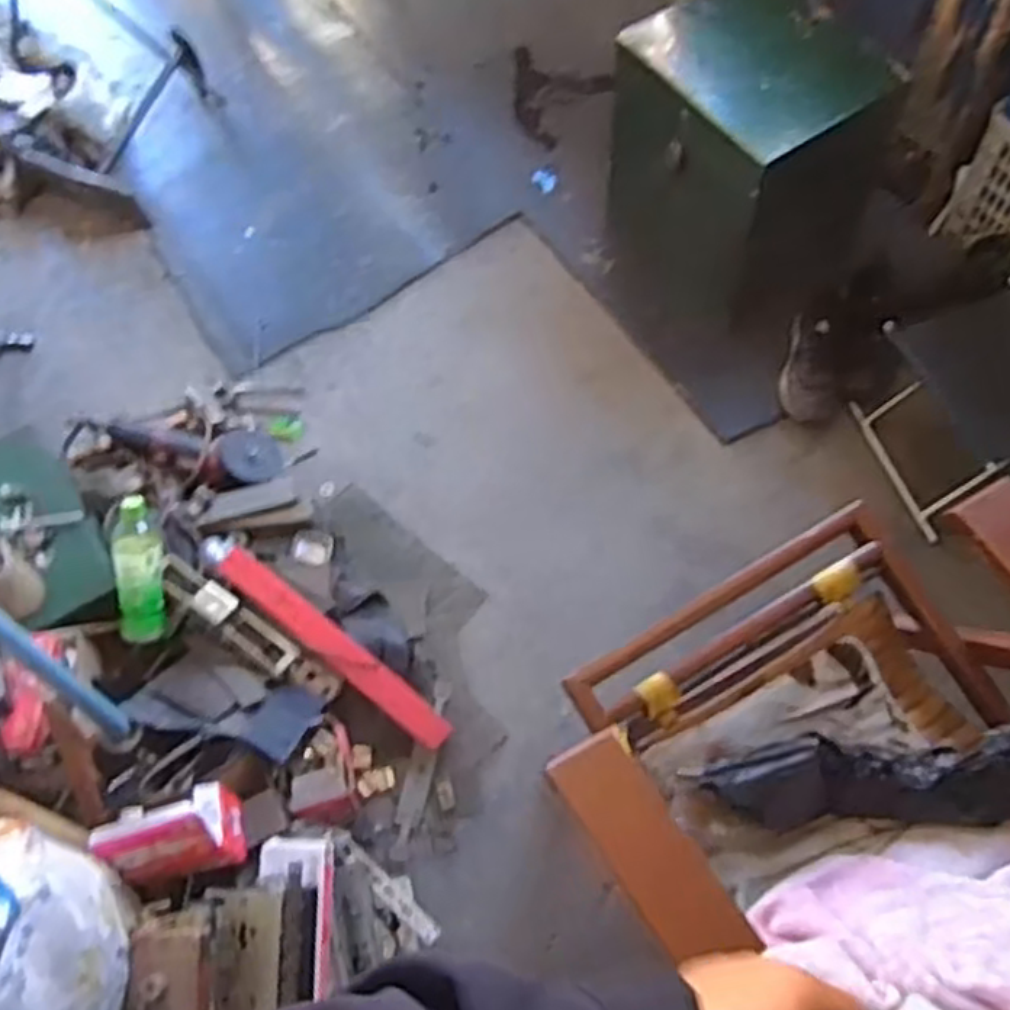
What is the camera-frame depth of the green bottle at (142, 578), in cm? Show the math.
Edges: (130, 494), (149, 644)
Physical span parallel to the image plane ≈ 20.4 cm
Apparent span = sqrt((149 - 130)^2 + (644 - 494)^2) = 151 px
Focal length ≈ 1000 px
Distance from the camera = focal length * physical span / apparent span = 1000 * 20.4 / 151 = 135.1 cm
